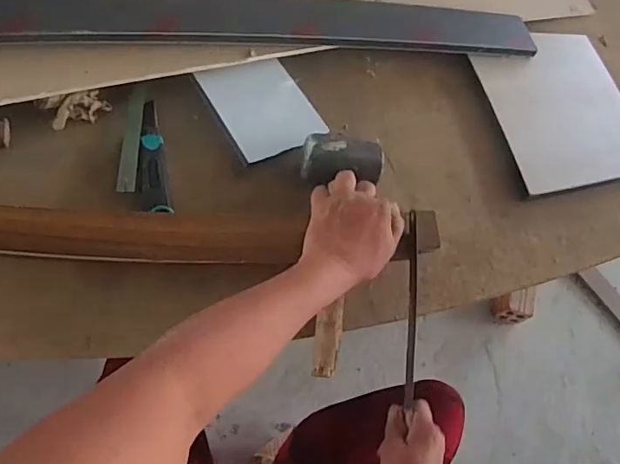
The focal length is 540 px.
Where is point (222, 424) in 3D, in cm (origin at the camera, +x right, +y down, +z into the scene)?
(-16.3, 39.8, 102.4)

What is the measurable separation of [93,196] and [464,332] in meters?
0.970

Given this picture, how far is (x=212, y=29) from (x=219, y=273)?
1.015ft

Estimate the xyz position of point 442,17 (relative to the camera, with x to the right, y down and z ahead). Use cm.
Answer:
(21.1, -31.7, 75.0)

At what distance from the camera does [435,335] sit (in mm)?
1198

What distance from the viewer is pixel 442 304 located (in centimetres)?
57.7

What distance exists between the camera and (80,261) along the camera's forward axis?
1.565 ft

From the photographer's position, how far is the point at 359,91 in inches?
26.98

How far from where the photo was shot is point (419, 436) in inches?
20.16

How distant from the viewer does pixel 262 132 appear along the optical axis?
59.5cm

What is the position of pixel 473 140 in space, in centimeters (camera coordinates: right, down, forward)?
(22.1, -11.5, 68.8)

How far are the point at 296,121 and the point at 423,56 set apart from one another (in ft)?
0.794

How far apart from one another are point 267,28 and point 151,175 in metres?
0.253

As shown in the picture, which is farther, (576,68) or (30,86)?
(576,68)

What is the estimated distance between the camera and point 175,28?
0.599 meters

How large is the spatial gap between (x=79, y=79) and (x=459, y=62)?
0.525 meters

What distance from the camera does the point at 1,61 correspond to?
0.515 metres

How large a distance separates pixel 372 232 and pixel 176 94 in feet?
0.974

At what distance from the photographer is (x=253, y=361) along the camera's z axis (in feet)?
1.249
